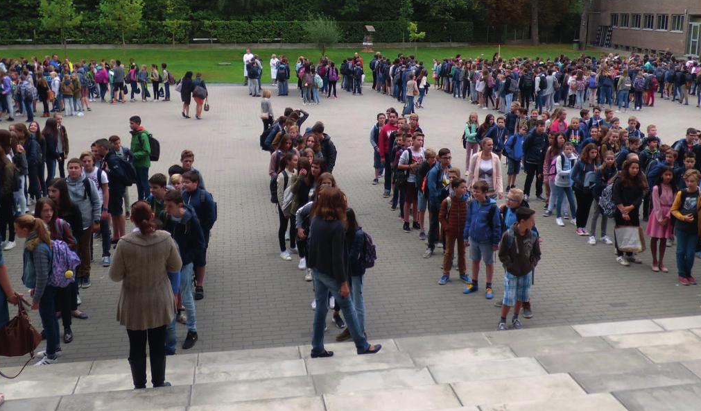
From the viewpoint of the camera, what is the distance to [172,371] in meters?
7.27

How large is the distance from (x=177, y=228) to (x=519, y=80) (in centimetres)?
2146

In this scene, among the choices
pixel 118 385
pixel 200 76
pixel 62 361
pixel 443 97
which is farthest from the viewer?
pixel 443 97

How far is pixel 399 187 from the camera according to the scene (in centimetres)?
1312

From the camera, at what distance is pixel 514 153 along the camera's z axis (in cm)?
1520

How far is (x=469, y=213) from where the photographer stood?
31.5 ft

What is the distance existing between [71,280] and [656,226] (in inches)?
320

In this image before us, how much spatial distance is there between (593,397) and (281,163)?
264 inches

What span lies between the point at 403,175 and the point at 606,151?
3.70 meters

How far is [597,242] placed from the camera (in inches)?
491

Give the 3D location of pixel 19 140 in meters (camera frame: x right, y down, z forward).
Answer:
(-5.86, -1.15, 12.86)

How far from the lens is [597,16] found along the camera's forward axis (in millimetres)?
65759

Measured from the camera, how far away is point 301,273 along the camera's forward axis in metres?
10.8

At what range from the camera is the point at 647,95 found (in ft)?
98.1

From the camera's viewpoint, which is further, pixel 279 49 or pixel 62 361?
pixel 279 49

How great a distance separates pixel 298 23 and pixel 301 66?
29.9 meters

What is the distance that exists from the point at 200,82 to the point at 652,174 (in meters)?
17.6

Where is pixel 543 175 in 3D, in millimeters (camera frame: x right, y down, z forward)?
(3887, -592, 14585)

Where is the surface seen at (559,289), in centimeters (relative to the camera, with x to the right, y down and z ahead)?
(296, 118, 1026)

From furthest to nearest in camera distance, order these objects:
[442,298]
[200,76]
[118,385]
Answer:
[200,76] → [442,298] → [118,385]

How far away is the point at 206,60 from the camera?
161 ft

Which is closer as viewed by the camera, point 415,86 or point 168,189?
point 168,189

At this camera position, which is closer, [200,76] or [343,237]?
[343,237]
